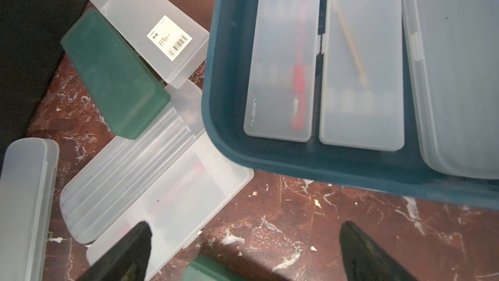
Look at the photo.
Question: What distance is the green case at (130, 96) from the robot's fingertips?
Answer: I estimate 20.1 centimetres.

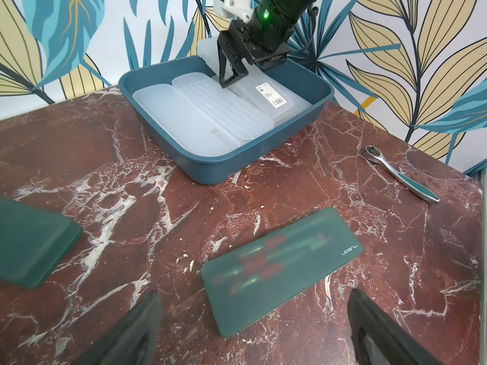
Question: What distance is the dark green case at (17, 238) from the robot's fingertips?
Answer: I estimate 27.3 centimetres.

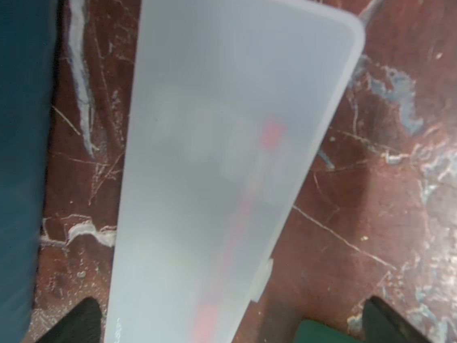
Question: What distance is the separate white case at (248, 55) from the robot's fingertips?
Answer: I estimate 8.8 centimetres.

